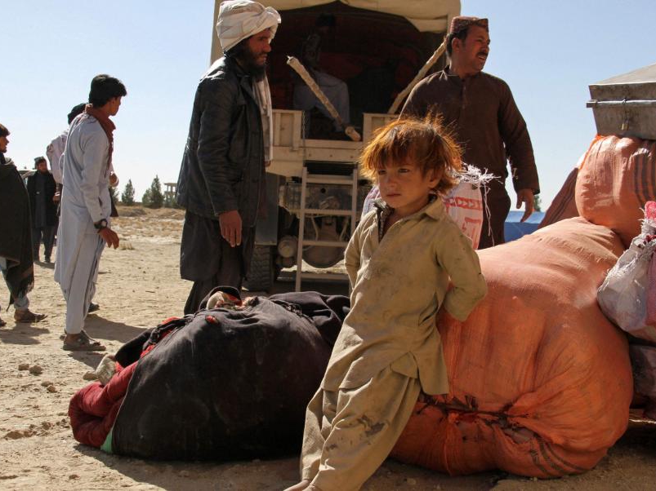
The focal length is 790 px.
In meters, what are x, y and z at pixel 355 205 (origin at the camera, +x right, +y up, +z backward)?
(0.25, 0.37, -7.22)

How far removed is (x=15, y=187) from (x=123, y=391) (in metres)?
4.21

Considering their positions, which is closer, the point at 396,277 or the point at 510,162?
the point at 396,277

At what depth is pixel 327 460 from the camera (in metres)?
2.38

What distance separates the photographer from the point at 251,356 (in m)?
2.85

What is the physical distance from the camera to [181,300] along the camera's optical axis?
8.00 metres

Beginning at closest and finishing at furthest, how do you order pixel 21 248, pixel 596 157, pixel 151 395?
pixel 151 395 → pixel 596 157 → pixel 21 248

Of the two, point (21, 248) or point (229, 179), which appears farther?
point (21, 248)

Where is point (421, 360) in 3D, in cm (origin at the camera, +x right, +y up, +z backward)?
(30, -37, -254)

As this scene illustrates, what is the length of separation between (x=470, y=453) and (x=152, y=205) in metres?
31.2

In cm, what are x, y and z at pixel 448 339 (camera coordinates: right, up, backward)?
(41, -32, -267)

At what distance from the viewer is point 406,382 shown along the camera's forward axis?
251 cm

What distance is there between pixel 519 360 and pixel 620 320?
44cm

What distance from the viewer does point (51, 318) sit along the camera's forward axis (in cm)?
669

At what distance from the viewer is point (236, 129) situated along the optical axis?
4.09 meters

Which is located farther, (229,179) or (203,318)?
(229,179)

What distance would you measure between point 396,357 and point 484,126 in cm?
226

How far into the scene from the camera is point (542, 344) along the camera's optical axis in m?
2.59

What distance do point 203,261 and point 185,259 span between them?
102 mm

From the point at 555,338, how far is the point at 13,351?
379 cm

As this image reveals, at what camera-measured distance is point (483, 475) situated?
8.92 ft

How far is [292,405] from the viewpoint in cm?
288

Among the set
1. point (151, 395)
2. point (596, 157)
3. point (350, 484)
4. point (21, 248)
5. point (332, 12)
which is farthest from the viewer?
point (332, 12)
